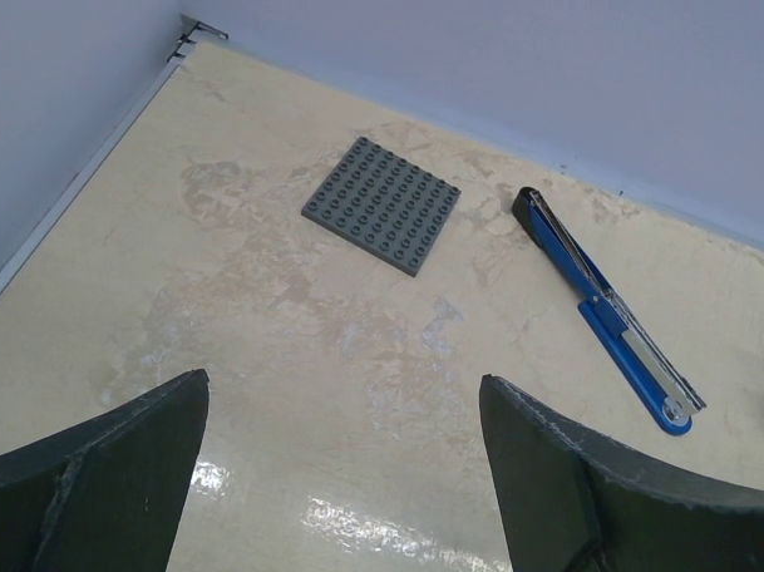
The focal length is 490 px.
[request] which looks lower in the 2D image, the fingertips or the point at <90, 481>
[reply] the point at <90, 481>
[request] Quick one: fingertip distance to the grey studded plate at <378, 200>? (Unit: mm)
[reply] 372
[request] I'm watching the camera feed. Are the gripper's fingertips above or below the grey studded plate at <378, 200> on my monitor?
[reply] below
